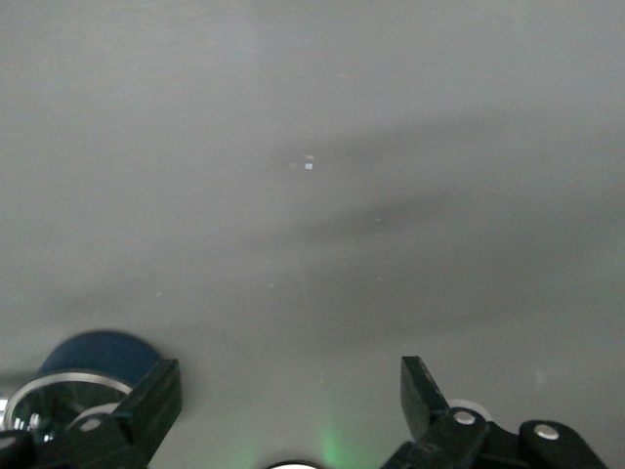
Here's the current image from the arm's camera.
Query: Is the gap between the camera and pixel (415, 415) smaller than 0.3 metres? Reply YES or NO.
Result: YES
Query: Give the depth of pixel (569, 437) relative to the camera. [meters]
Result: 0.095 metres
Query: Any idea how far pixel (310, 84) is from pixel (569, 437) (meters)?
Result: 0.387 metres
Query: Between pixel (310, 84) and pixel (224, 399), what's closest to the camera?
Result: Pixel (310, 84)
Query: Looking at this photo, what's the depth of pixel (387, 289) (meters)?
Result: 0.526 metres
Query: what depth is pixel (313, 328) at
[meters]
Result: 0.538 metres
Query: Camera-to-pixel (101, 378) range (meters)?
Result: 0.427 metres
